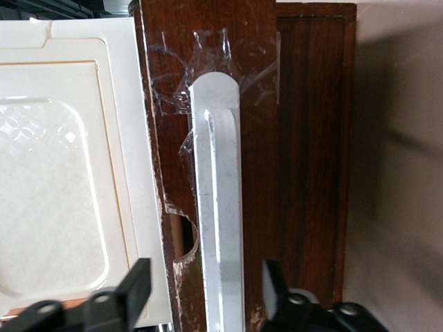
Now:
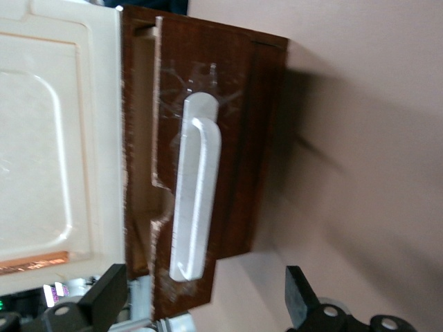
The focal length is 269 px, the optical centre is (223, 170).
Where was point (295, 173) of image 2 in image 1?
[389, 187]
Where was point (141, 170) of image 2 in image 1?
hidden
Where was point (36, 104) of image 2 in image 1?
[65, 131]
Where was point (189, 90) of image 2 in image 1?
[193, 71]
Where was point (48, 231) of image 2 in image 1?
[85, 271]
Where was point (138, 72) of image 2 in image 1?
hidden
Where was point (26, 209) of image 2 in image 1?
[62, 246]
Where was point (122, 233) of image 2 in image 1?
[165, 274]
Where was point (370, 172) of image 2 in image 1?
out of view
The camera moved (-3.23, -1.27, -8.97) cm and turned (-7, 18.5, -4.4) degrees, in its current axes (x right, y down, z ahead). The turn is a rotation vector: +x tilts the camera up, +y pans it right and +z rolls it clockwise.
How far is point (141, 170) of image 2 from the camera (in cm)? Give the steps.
In image 1: hidden, so can't triangulate
Depth by eye ≈ 35.5 cm
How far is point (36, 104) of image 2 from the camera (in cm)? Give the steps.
In image 1: (65, 131)
Lens distortion: small
Corrected for the turn = (65, 131) rotated by (7, -18.5, 4.4) degrees = (-88, 58)
Disparity in x = -88 − 36 = -124 px
Pixels from centre = -88 − 223 = -311 px
Depth = (focal length × move right − pixels from centre × move ahead) ÷ disparity = (269 × (-3.23) − (-311) × (-8.97)) ÷ (-124) = (-868.87 − 2789.67) ÷ (-124) = -3658.54 ÷ (-124) = 29.5 cm
